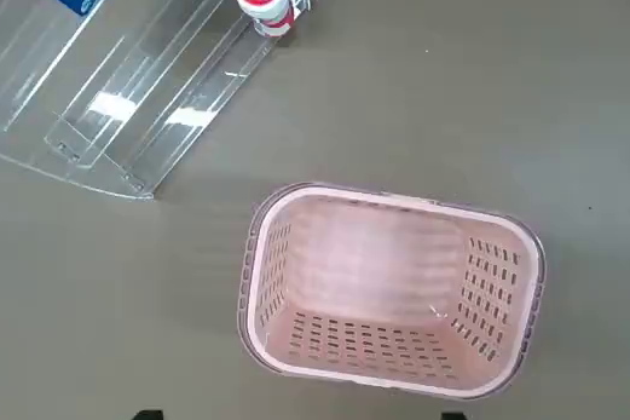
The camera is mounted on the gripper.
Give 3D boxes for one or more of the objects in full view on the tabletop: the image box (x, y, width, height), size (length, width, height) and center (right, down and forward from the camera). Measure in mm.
1. pink plastic basket: [239, 184, 305, 215], [293, 196, 176], [78, 81, 548] mm

